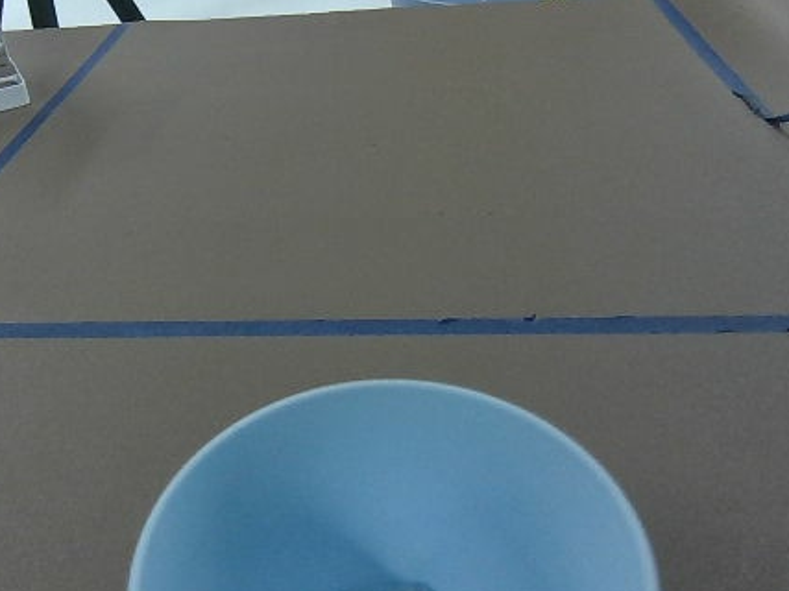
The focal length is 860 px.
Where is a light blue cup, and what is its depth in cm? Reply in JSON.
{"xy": [355, 484], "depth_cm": 17.1}
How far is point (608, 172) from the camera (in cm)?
40.0
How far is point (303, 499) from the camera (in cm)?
16.9
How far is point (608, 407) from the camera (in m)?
0.270
